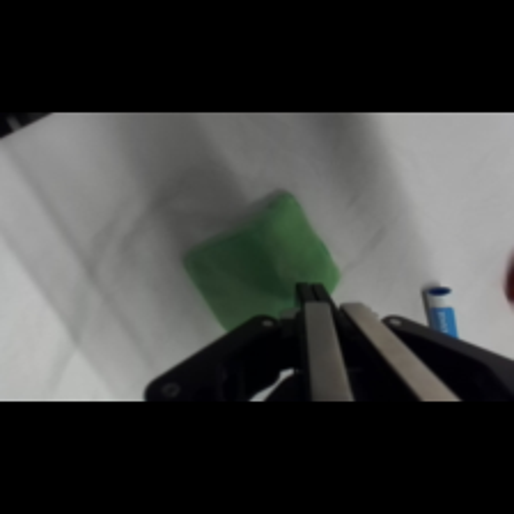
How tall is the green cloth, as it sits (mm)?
22 mm

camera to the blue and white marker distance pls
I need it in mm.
230 mm

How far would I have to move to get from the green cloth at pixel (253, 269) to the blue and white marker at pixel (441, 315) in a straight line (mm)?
164 mm

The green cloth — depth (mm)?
196 mm

